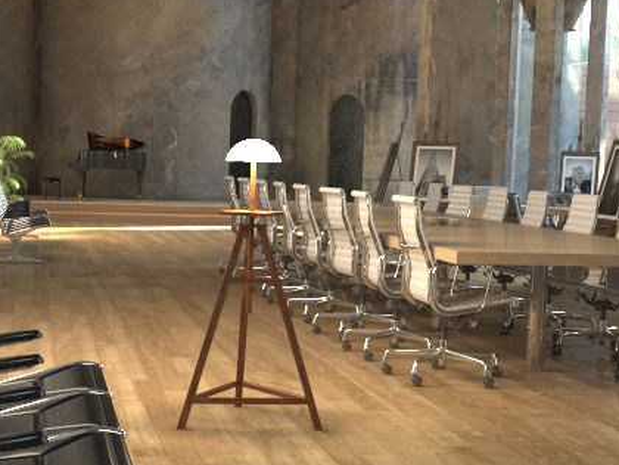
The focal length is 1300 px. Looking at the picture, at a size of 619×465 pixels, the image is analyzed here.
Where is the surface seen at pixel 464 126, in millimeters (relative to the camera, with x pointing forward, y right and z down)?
(20353, 2419, -1648)

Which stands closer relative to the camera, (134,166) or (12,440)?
(12,440)

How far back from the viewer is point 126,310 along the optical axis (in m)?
9.98

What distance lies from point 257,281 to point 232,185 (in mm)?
7416

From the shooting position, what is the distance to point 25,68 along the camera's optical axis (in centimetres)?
2651

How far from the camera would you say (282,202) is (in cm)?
1068

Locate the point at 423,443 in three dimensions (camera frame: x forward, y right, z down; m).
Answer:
(5.57, 0.49, 0.91)

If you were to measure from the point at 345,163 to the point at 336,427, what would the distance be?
2182 cm

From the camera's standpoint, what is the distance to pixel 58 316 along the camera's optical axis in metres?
9.47

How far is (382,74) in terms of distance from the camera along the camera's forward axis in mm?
26920

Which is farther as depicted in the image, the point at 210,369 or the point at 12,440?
the point at 210,369

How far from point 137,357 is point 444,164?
37.6 ft

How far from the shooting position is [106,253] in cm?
1583

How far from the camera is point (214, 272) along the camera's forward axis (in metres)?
13.7

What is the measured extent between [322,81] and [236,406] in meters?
21.7

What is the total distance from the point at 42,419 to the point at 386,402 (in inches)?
113

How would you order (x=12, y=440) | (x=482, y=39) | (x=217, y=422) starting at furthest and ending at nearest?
(x=482, y=39)
(x=217, y=422)
(x=12, y=440)

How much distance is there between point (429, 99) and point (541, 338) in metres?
12.8

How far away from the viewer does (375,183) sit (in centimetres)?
2706

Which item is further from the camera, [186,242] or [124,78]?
[124,78]

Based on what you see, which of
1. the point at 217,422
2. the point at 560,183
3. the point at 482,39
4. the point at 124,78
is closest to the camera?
the point at 217,422

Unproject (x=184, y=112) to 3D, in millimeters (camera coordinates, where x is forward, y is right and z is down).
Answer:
(25913, -2494, -2379)

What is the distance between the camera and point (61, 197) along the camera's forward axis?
2594 centimetres
